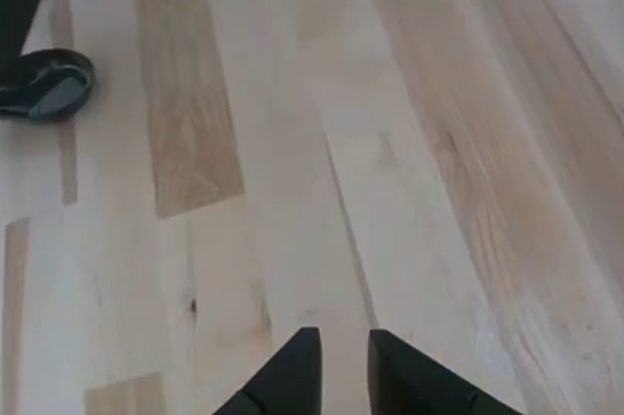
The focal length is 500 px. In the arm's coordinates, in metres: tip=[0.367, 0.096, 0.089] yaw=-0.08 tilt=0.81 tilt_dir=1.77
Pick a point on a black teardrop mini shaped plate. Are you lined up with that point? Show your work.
Black teardrop mini shaped plate: at (34, 91)
Where the gripper would land, going straight down: (391, 406)
Offset right in the image ≈ -0.190 m
Offset up in the image ≈ 0.178 m
Image right, in the arm's axes = (cos(yaw), sin(yaw)) = (cos(-0.08), sin(-0.08)) = (0.997, -0.080)
Image up, in the arm's axes = (-sin(yaw), cos(yaw)) = (0.080, 0.997)
Move = offset right × image right + offset up × image up = -0.190 × (0.997, -0.080) + 0.178 × (0.080, 0.997) = (-0.175, 0.193) m
Goal = tip + move = (0.367, 0.096) + (-0.175, 0.193) = (0.192, 0.289) m
Length of the move = √((-0.175)² + 0.193²) = 0.261 m
Lined up (within 0.02 m)? 0.261 ≥ 0.02, so no
